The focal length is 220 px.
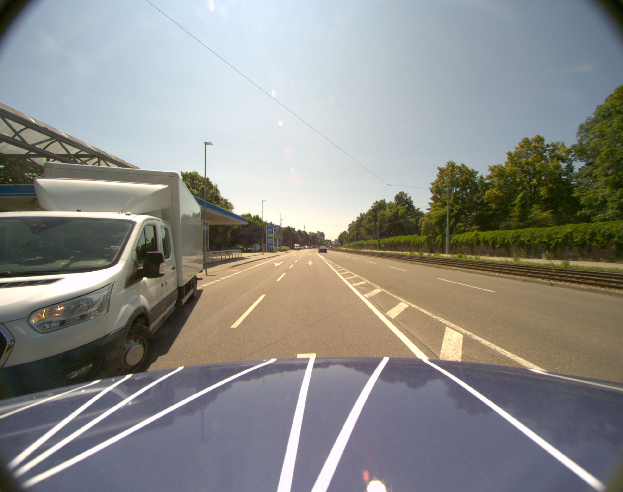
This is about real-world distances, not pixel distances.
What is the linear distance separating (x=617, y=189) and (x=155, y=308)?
96.5 feet

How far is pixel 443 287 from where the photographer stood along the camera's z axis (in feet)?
27.2

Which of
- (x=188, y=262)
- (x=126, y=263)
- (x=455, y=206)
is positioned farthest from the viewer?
(x=455, y=206)

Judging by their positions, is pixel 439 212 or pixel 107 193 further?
pixel 439 212

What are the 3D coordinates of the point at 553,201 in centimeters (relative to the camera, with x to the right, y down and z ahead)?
(2911, -560, 2644)

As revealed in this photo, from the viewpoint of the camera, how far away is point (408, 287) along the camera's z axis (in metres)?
8.34

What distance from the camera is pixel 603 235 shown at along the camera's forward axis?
1559 cm

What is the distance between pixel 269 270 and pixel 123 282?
1369 centimetres

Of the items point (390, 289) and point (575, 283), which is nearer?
point (390, 289)

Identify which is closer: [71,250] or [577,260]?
[71,250]

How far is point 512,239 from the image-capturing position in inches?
878

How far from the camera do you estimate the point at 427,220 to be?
37.1 m

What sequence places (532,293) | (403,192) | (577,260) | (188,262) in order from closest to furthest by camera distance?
(188,262), (532,293), (577,260), (403,192)

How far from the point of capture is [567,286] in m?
8.28

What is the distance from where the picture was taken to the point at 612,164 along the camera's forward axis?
17.4 m

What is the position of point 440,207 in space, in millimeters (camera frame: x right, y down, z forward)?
(21181, -6860, 36363)

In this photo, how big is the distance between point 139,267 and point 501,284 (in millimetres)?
11638

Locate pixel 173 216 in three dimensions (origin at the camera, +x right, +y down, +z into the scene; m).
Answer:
(-3.02, -0.69, 4.76)

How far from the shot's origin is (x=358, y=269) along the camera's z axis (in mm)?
14939

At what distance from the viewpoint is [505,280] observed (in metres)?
9.89

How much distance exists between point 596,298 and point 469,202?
31.8m

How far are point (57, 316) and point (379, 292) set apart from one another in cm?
727

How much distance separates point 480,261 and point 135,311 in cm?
2459
